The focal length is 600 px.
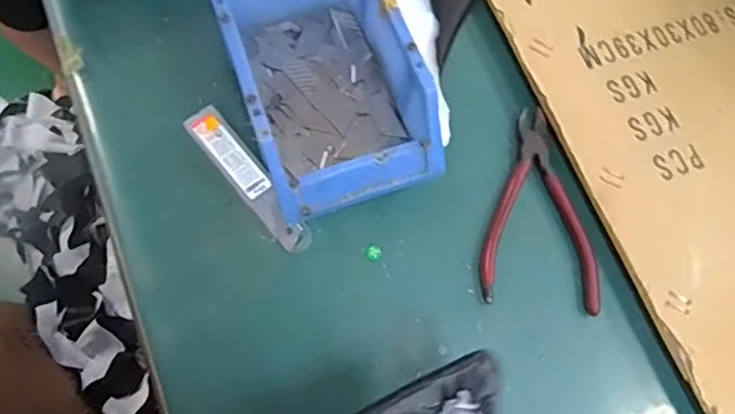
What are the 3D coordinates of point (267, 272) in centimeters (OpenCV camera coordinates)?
(-7.0, 4.6, 41.6)

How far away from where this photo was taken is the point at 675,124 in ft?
1.49

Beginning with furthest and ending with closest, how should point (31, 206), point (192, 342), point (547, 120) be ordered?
point (31, 206) > point (547, 120) > point (192, 342)

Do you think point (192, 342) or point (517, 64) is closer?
point (192, 342)

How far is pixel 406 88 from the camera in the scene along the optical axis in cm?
41.2

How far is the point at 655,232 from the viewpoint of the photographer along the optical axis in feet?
1.39

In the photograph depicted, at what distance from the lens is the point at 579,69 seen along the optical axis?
46.3 centimetres

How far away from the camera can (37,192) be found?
3.354 ft

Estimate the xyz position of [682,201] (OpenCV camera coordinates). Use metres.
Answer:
(0.229, -0.004, 0.433)

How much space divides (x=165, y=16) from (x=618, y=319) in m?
0.41

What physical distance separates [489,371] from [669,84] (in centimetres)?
30.5

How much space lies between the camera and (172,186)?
1.419 ft

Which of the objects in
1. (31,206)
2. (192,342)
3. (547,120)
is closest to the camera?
(192,342)

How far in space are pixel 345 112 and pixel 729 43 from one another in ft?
1.06

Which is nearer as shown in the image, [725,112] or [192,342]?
[192,342]

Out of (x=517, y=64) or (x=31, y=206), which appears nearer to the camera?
(x=517, y=64)

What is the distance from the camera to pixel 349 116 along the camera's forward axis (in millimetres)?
448

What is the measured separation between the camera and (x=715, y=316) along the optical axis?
0.40 metres

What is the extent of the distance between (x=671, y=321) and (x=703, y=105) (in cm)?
17.7

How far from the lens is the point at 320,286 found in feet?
1.36

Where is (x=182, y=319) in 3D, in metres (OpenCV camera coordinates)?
(-0.124, 0.076, 0.401)

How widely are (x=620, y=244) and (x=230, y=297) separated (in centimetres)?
27.4

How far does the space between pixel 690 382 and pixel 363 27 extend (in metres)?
0.34
